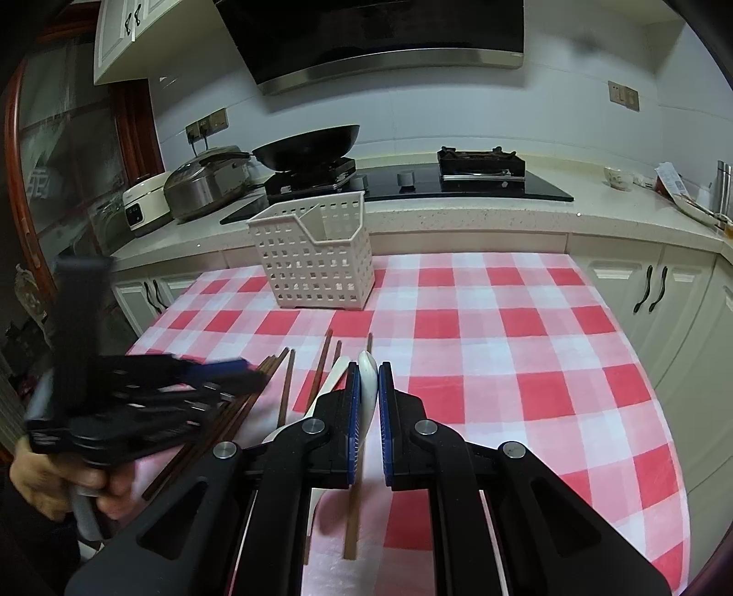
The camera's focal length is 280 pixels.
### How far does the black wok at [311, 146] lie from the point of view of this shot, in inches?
23.3 in

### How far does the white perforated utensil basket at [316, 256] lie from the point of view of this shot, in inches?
14.0 in

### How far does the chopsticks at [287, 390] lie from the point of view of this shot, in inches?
11.4 in

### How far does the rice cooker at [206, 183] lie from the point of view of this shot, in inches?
29.5 in

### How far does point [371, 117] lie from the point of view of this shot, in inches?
33.5 in

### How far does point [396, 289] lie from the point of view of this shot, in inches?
16.7 in

